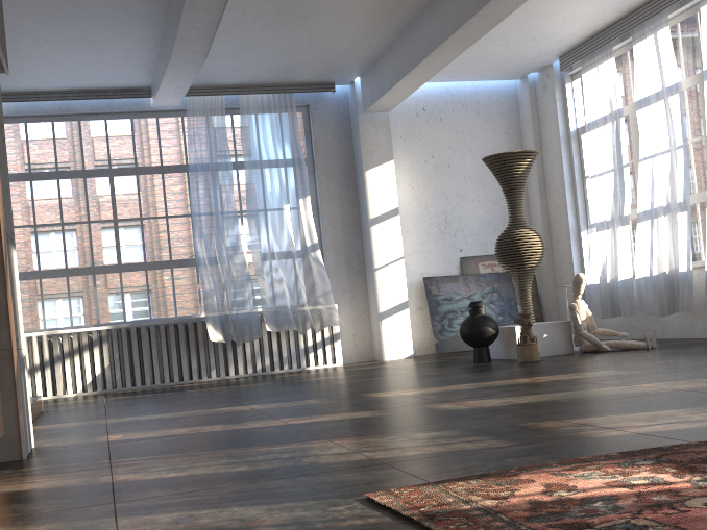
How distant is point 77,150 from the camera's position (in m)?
12.4

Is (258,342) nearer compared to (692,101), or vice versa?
(692,101)

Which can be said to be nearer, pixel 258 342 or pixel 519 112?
pixel 258 342

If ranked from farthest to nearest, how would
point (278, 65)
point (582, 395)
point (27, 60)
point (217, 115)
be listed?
point (217, 115) > point (278, 65) > point (27, 60) > point (582, 395)

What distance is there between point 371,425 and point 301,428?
1.50 feet

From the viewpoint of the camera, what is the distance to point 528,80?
545 inches

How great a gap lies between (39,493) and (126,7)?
6555 millimetres

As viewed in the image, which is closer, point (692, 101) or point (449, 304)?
point (692, 101)

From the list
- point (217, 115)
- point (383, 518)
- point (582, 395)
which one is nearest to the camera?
point (383, 518)

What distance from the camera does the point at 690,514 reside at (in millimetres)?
2379

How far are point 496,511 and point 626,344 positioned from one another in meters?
7.57

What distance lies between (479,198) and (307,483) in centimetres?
1071

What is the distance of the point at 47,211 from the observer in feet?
40.0

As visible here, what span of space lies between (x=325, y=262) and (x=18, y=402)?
8.05m

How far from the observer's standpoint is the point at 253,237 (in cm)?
1259

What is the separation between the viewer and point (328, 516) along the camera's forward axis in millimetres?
2879

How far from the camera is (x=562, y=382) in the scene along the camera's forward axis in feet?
22.2

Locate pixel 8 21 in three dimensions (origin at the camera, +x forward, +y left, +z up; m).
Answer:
(9.42, 3.48, 2.46)

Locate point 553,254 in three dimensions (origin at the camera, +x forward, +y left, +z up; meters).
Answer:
(13.69, -2.95, 0.15)

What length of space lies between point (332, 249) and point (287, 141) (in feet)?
5.40

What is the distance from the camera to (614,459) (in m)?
3.26

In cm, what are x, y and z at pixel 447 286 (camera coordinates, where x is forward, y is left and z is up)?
(1348, -138, -32)

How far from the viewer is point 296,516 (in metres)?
2.93
